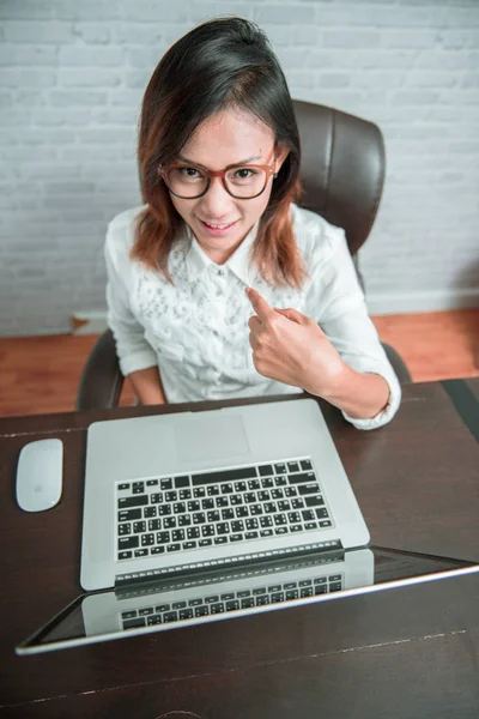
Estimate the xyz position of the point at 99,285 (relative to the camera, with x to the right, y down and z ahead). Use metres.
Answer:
(-0.51, -0.27, 2.08)

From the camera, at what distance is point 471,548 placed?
0.80 meters

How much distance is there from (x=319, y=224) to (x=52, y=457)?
64 cm

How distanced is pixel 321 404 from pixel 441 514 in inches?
10.3

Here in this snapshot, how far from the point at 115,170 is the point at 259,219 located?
2.95 ft

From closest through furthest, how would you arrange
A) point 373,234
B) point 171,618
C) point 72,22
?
point 171,618 < point 72,22 < point 373,234

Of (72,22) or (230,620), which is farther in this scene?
(72,22)

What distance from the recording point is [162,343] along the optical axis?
1.14 meters

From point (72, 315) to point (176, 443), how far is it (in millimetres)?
1408

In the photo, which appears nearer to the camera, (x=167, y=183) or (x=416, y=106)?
(x=167, y=183)

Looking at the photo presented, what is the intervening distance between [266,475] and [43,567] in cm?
34

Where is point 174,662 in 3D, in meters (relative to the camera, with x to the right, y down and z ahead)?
(-0.08, 0.36, 0.68)

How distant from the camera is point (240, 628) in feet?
2.34

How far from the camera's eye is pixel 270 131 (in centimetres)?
85

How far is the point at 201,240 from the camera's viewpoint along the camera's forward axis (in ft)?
3.38

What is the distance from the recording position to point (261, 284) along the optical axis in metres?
1.08

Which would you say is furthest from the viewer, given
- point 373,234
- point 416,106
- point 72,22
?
point 373,234

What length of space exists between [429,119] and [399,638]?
1.55 metres

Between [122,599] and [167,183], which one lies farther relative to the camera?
[167,183]

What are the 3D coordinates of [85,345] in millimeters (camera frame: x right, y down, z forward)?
(-600, -54, 2227)

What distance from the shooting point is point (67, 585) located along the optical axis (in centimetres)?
75

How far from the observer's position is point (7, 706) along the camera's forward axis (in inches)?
25.5

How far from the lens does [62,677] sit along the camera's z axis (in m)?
0.67
